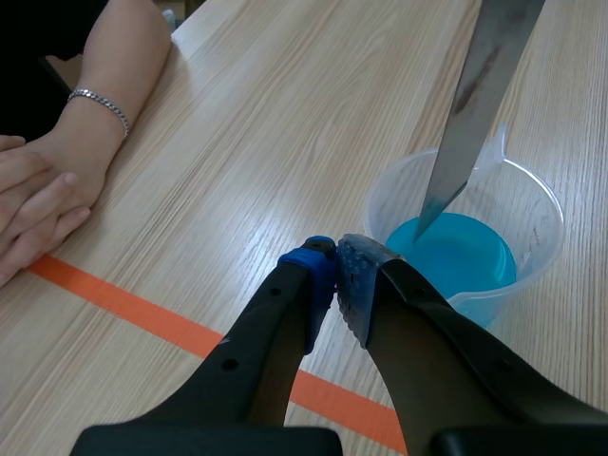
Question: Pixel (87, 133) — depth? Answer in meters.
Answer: 0.371 m

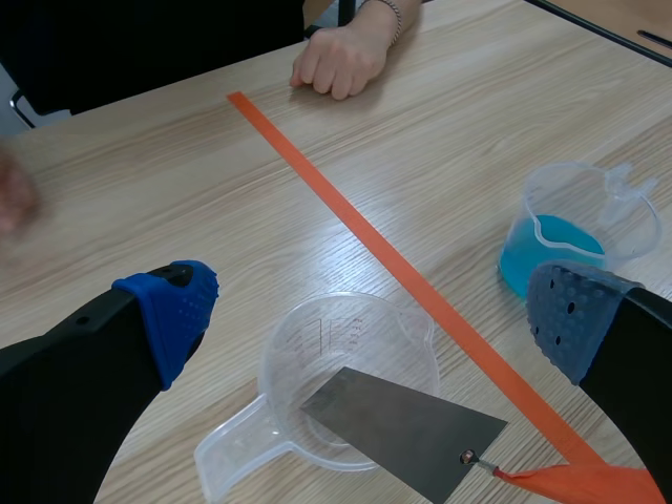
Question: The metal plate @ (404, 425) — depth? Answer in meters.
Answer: 0.200 m

